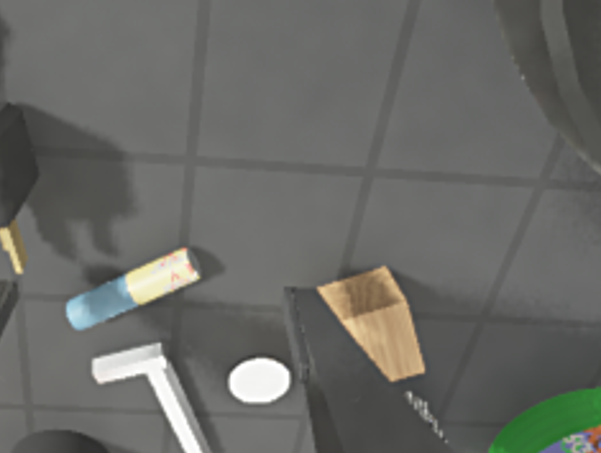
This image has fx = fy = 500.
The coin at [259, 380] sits 19.3 centimetres from the camera.
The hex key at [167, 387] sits 17.7 centimetres from the camera.
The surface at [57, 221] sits 14.3 centimetres from the camera.
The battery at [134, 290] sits 15.1 centimetres from the camera.
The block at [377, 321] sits 16.6 centimetres from the camera.
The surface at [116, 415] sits 19.2 centimetres from the camera.
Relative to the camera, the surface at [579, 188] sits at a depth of 17.7 centimetres.
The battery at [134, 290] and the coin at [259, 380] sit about 6.5 centimetres from each other.
